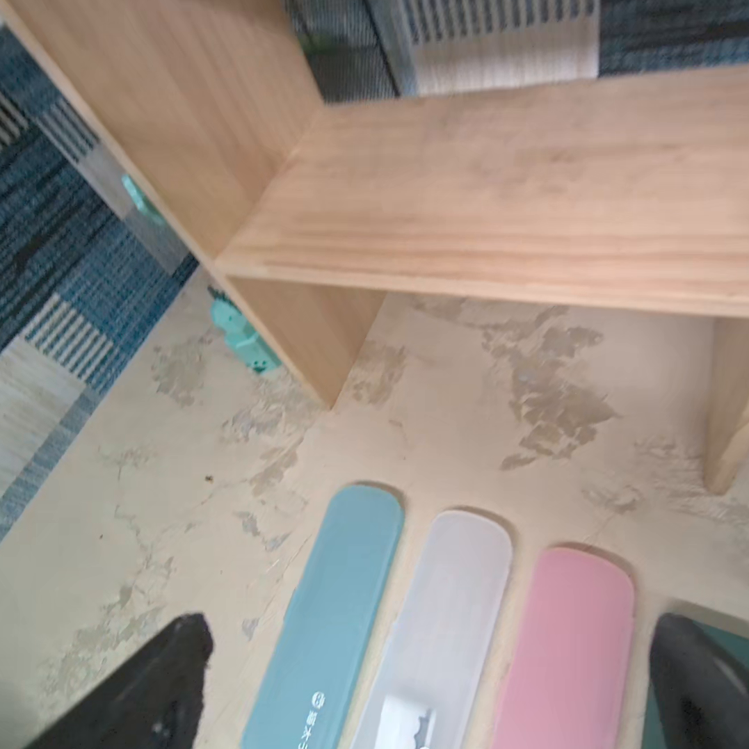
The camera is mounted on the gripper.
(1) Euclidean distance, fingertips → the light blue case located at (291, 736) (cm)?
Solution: 36.1
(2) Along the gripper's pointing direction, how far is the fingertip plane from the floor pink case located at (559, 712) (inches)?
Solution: 5.4
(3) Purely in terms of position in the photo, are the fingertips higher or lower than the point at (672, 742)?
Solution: higher
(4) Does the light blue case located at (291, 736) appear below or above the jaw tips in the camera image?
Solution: below
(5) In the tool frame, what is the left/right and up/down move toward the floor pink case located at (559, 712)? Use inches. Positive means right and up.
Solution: +3.6, -10.1
